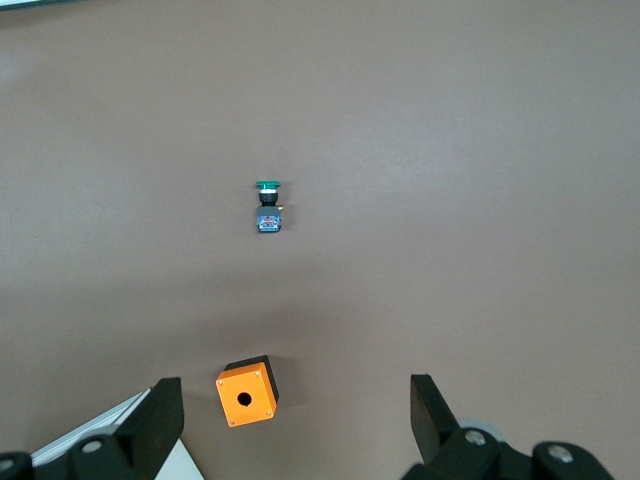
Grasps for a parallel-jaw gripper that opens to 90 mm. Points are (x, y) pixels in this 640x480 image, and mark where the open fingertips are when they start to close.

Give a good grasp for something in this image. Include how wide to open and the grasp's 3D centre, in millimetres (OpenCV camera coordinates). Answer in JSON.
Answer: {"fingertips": [[253, 206], [287, 206]], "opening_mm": 53, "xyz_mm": [-81, -55, 608]}

